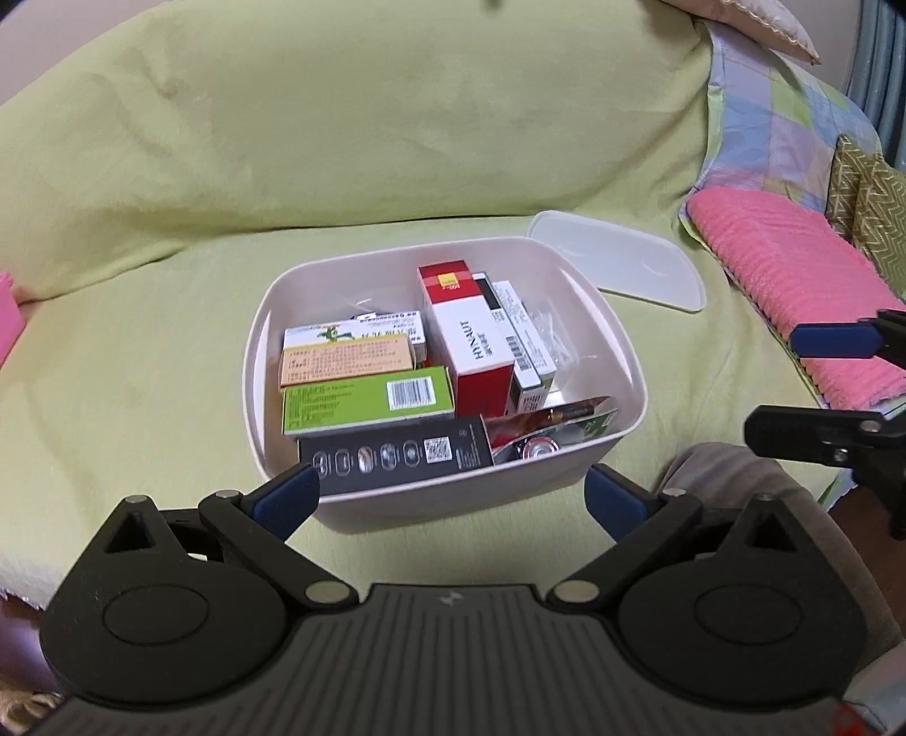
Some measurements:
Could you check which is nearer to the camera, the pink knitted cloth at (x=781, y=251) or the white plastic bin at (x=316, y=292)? The white plastic bin is in front.
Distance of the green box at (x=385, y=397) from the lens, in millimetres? That's 293 mm.
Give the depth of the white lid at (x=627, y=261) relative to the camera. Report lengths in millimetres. It's roughly 609 mm from the lens.
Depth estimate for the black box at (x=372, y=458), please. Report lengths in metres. About 0.265 m.
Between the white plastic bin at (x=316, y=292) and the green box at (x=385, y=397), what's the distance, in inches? About 6.0 in apart.
